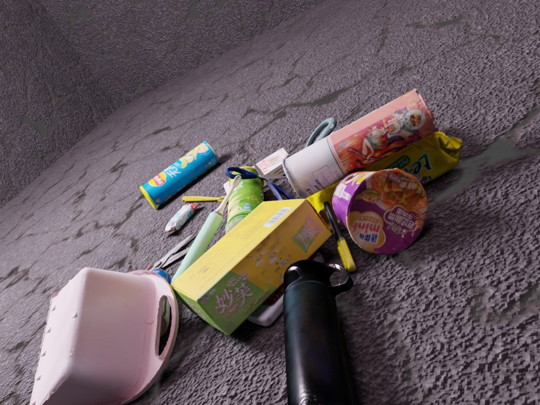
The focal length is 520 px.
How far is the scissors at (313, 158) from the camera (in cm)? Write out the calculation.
Edges: (284, 173), (336, 122)
Real span across the view: about 13.8 cm
Span in pixels = sqrt((336 - 284)^2 + (173 - 122)^2) = 73 px
Depth = focal length * real span / span in pixels = 520 * 13.8 / 73 = 98.3 cm
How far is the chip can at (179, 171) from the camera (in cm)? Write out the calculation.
Edges: (146, 199), (212, 148)
Real span across the view: about 21.6 cm
Span in pixels = sqrt((212 - 146)^2 + (199 - 148)^2) = 83 px
Depth = focal length * real span / span in pixels = 520 * 21.6 / 83 = 135.3 cm
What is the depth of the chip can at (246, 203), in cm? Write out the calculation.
Edges: (247, 165), (225, 233)
Real span across the view: about 13.2 cm
Span in pixels = sqrt((247 - 225)^2 + (233 - 165)^2) = 71 px
Depth = focal length * real span / span in pixels = 520 * 13.2 / 71 = 96.7 cm
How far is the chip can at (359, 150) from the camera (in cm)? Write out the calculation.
Edges: (289, 183), (429, 109)
Real span across the view: about 22.8 cm
Span in pixels = sqrt((429 - 289)^2 + (183 - 109)^2) = 158 px
Depth = focal length * real span / span in pixels = 520 * 22.8 / 158 = 75.0 cm
